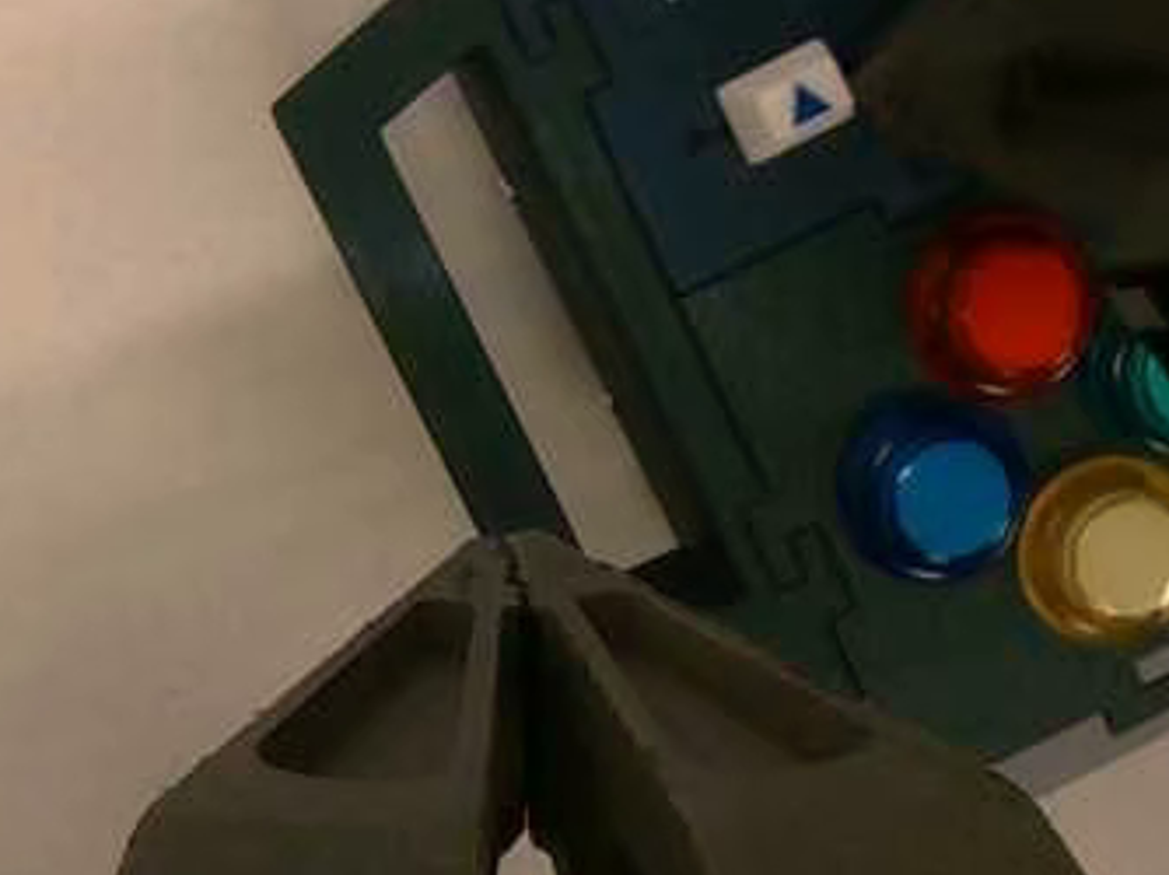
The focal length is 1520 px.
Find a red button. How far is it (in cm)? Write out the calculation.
Location: (999, 281)
Endpoints: (913, 275), (1086, 333)
Size in the image = √((1086 - 913)² + (333 - 275)²) = 182 px
True size ≈ 2.9 cm
Distance = focal length × true size / size in the image = 1520 × 2.9 / 182 = 24.2 cm
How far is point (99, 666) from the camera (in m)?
0.343
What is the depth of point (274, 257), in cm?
33.6
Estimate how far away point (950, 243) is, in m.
0.253
